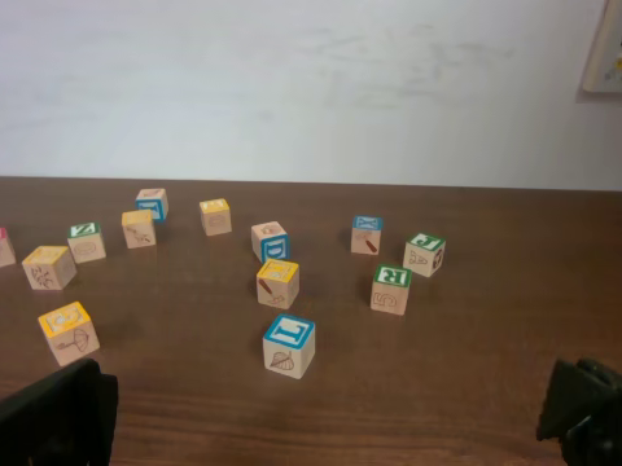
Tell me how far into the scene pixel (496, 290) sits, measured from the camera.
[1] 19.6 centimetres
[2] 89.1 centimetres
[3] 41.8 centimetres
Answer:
[3]
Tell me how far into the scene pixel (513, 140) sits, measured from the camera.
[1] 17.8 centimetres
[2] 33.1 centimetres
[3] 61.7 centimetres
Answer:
[3]
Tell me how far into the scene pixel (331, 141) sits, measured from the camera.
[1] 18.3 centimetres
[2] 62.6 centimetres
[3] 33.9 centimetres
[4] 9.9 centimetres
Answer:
[2]
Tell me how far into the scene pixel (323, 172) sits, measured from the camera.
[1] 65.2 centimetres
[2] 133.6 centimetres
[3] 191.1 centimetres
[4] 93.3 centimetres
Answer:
[1]
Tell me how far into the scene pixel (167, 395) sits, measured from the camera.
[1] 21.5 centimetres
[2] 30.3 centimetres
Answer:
[2]
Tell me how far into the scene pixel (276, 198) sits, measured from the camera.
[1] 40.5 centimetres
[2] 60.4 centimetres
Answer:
[2]
